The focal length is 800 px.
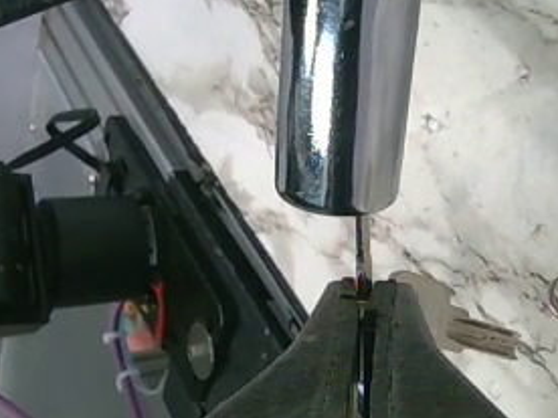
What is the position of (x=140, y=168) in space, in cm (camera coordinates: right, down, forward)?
(-8.0, -2.4, 49.0)

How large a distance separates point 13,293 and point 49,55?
326 millimetres

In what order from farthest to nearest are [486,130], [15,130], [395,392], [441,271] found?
[15,130] → [441,271] → [486,130] → [395,392]

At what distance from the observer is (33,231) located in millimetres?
438

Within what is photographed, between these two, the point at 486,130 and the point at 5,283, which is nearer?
the point at 486,130

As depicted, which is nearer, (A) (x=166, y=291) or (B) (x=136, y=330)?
(A) (x=166, y=291)

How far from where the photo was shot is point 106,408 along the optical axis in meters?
0.598

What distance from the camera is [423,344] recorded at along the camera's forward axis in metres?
0.107

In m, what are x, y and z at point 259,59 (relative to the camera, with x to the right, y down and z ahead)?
(-0.008, -0.070, 0.375)

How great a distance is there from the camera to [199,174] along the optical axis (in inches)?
17.35

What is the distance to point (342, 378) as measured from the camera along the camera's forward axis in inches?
3.81

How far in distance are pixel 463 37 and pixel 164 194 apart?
0.251 meters

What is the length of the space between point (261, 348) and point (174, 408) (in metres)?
0.122

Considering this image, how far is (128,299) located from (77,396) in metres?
0.212

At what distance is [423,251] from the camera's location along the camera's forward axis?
0.278 metres

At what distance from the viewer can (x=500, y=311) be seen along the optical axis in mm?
246

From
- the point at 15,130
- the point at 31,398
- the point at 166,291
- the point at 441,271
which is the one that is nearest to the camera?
the point at 441,271

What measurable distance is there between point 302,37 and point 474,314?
0.161 meters

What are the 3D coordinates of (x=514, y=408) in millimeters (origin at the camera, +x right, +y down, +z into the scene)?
(74, 63, 243)

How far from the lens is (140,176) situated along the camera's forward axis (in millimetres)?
490

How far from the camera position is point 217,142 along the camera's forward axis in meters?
0.419

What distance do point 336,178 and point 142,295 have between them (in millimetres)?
367
